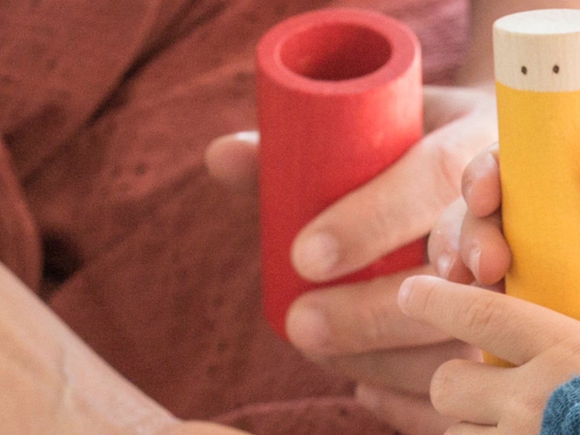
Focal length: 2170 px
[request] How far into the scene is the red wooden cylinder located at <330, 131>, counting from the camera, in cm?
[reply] 55.8 cm, roughly.
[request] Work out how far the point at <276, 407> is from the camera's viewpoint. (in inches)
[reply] It's roughly 23.7 in from the lens.
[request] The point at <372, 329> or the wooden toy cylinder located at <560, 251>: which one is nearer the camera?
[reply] The wooden toy cylinder located at <560, 251>, by the look of it.
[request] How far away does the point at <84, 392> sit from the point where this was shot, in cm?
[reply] Maybe 58.9 cm.
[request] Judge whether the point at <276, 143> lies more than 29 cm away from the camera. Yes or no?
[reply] Yes
